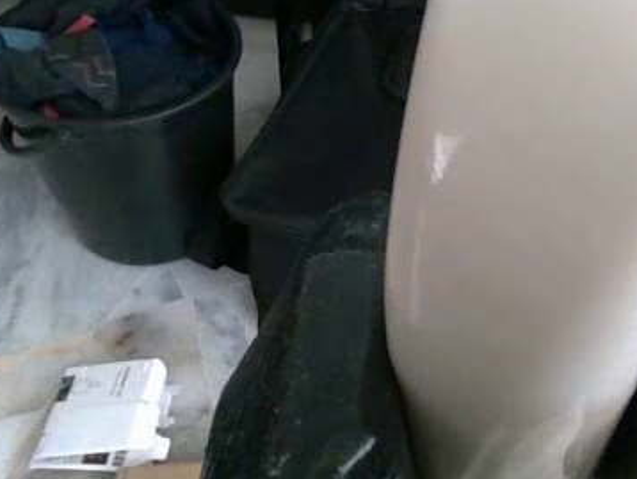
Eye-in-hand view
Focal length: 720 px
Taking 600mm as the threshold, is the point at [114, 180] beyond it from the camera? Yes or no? Yes
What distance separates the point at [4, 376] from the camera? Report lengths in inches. It's roughly 35.1in from the lens.
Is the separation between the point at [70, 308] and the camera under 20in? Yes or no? No
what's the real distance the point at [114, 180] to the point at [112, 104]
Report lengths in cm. Around 9.1cm, point to point.
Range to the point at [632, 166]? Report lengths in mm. Close to 66mm.
